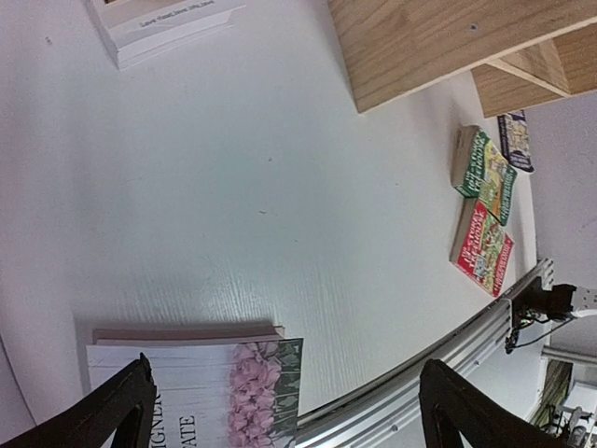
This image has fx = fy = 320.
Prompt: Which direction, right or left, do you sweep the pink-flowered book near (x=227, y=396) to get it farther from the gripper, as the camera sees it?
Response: left

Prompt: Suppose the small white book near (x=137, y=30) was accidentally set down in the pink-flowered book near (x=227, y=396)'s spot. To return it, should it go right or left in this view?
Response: left

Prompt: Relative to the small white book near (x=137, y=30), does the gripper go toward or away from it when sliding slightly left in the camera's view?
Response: toward

